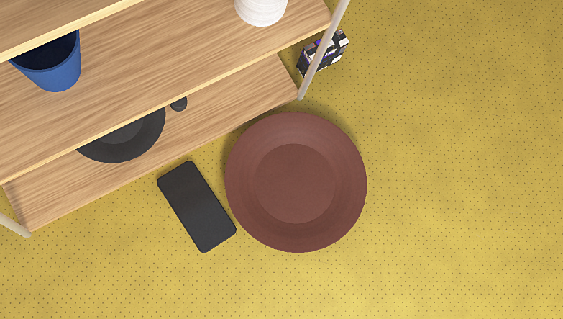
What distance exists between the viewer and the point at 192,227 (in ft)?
3.656

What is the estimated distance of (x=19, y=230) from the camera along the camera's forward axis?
3.345 feet

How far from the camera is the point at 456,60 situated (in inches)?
49.64

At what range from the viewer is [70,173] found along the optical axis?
3.618ft

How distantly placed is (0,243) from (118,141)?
243mm

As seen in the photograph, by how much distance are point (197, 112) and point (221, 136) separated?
57 mm

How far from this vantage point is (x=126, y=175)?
1.114 m

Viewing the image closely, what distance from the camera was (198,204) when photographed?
1.125 metres

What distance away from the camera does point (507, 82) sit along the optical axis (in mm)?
1264

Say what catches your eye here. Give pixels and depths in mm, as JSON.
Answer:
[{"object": "phone", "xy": [196, 206], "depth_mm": 1124}, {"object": "box", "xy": [329, 55], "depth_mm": 1163}, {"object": "plate", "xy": [295, 182], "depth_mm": 1160}]

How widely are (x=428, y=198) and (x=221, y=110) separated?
39.1 cm

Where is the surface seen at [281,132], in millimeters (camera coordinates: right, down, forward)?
(0, -47, 1171)

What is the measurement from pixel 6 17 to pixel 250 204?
2.110ft

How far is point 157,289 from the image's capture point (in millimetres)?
1091

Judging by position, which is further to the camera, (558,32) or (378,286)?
(558,32)

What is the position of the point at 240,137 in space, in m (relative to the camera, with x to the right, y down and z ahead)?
(-0.069, -0.038, 1.147)

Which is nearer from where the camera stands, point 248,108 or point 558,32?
point 248,108
